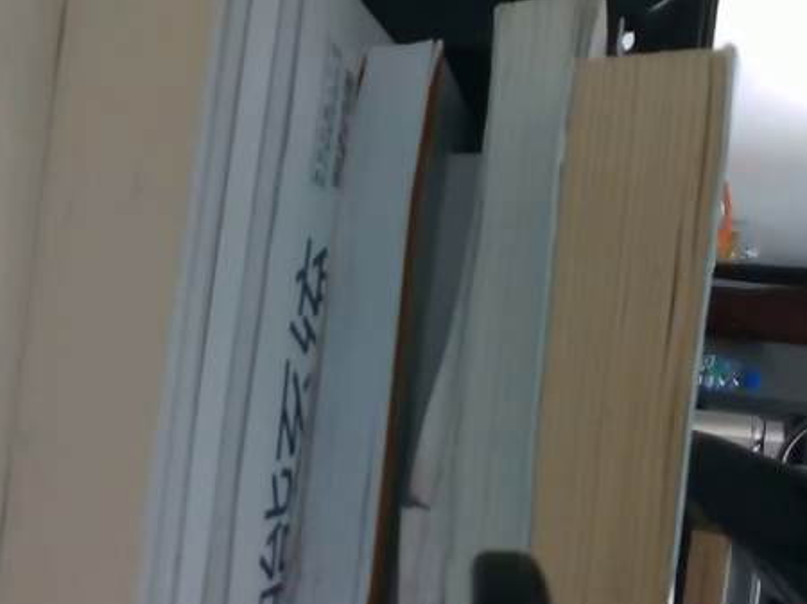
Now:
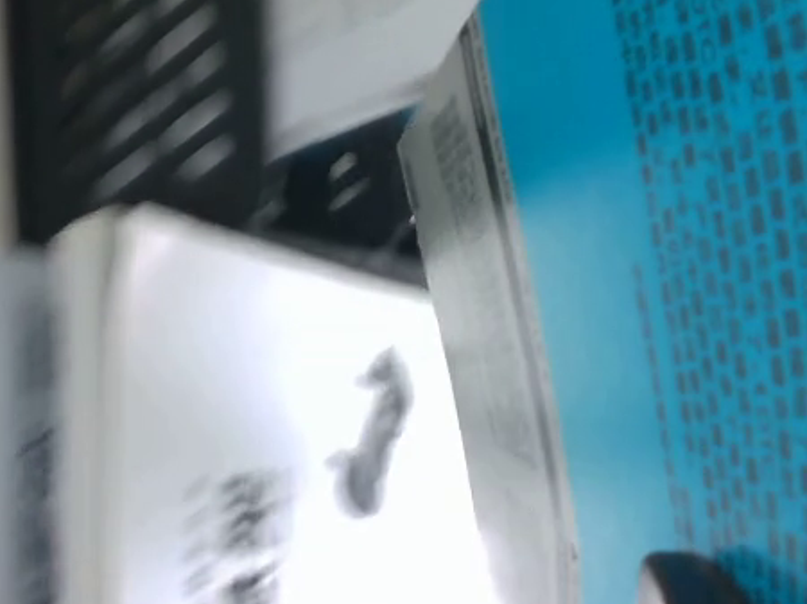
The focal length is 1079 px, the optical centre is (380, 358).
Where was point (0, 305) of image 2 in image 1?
[332, 50]
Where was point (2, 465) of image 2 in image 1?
[287, 299]
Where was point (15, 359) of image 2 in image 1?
[327, 141]
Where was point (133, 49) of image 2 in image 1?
out of view
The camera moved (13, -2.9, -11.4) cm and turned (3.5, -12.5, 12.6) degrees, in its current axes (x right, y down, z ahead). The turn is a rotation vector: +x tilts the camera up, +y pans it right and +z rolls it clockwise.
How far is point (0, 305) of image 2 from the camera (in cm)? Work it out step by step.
Match in image 1: (332, 50)
Lens distortion: small
Without the rotation = (332, 50) rotated by (-3.5, 12.5, -12.6) degrees = (507, 110)
Parallax in x = 507 − 0 = 507 px
Pixels from centre = 507 − 380 = 127 px
Depth = (focal length × move right − pixels from centre × move ahead) ÷ parallax = (1079 × 13 − 127 × (-11.4)) ÷ 507 = (14027 − (-1447.8)) ÷ 507 = 15474.8 ÷ 507 = 30.5 cm
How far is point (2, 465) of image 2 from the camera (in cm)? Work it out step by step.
Match in image 1: (287, 299)
Lens distortion: small
Without the rotation = (287, 299) rotated by (-3.5, 12.5, -12.6) degrees = (518, 360)
Parallax in x = 518 − 2 = 516 px
Pixels from centre = 518 − 380 = 138 px
Depth = (focal length × move right − pixels from centre × move ahead) ÷ parallax = (1079 × 13 − 138 × (-11.4)) ÷ 516 = (14027 − (-1573.2)) ÷ 516 = 15600.2 ÷ 516 = 30.2 cm
